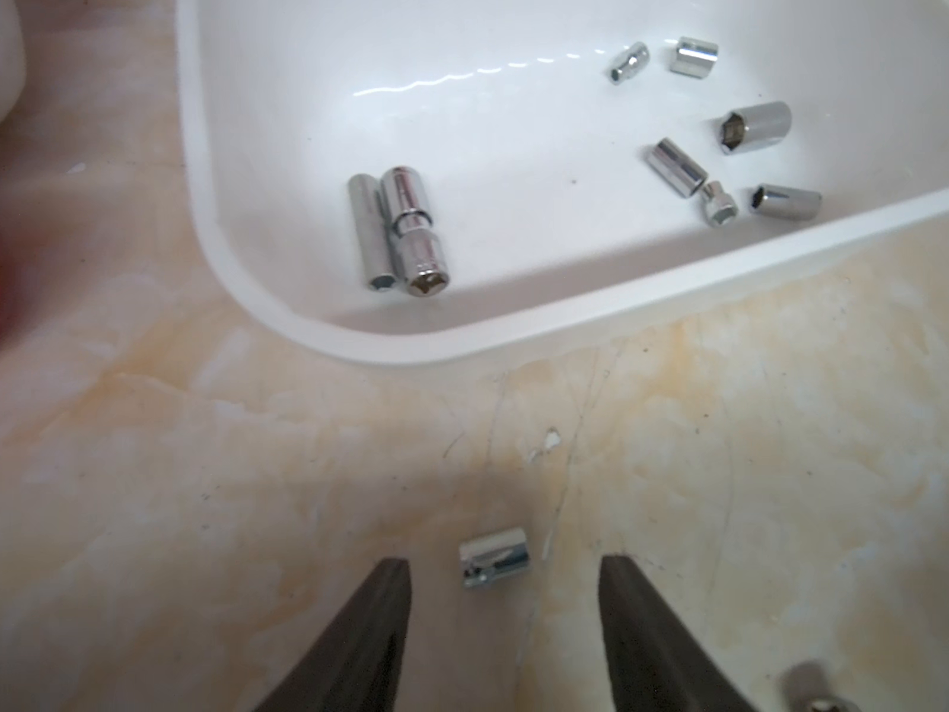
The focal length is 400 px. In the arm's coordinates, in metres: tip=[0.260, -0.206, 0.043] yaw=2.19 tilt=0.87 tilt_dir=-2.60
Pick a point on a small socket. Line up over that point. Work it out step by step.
Small socket: pixel (494, 557)
Spot straight below the gripper: (494, 567)
Gap right in the image ≈ 0.000 m
Gap up in the image ≈ 0.002 m
Image right, in the arm's axes = (cos(yaw), sin(yaw)) = (cos(2.19), sin(2.19)) = (-0.580, 0.814)
Image up, in the arm's axes = (-sin(yaw), cos(yaw)) = (-0.814, -0.580)
Move = gap right * image right + gap up * image up = 0.000 * (-0.580, 0.814) + 0.002 * (-0.814, -0.580) = (-0.002, -0.001) m
New position = tip + move = (0.260, -0.206) + (-0.002, -0.001) = (0.258, -0.207) m
Distance to move = sqrt((-0.002)^2 + (-0.001)^2) = 0.002 m
Lined up to begin with (within 0.02 m)? 0.002 < 0.02, so yes
